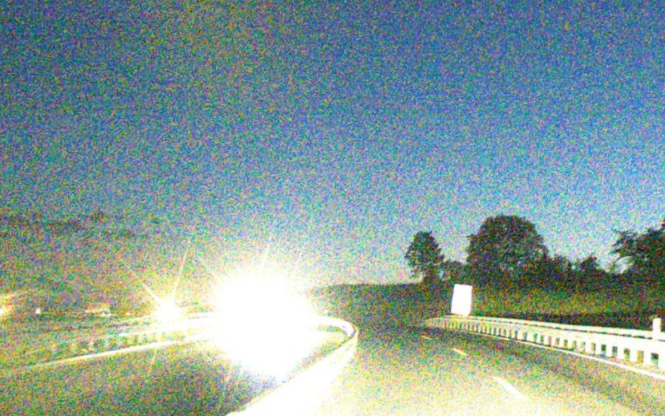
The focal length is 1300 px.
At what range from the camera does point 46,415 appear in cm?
1777

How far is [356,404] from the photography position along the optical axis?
19.6 m

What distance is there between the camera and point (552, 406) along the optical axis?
1955 cm

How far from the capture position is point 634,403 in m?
20.3

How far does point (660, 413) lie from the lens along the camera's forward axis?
18.5 meters

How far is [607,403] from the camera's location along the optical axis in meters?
20.4

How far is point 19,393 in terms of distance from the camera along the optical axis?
22328 mm
